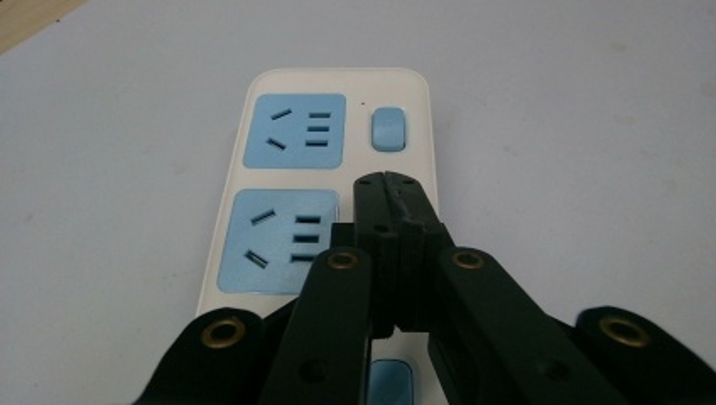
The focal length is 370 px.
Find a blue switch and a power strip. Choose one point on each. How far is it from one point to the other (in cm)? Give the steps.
Blue switch: pixel (389, 115), depth: about 13.3 cm
Power strip: pixel (336, 125), depth: about 13.3 cm
Offset across the image: about 1.9 cm
Depth offset = 13.3 - 13.3 = 0.0 cm
Straight-line distance = sqrt(offset across the image^2 + depth offset^2) = sqrt(1.9^2 + 0.0^2) = 1.9 cm
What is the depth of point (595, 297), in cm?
12.6
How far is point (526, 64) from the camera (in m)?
0.18
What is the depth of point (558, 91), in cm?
16.9
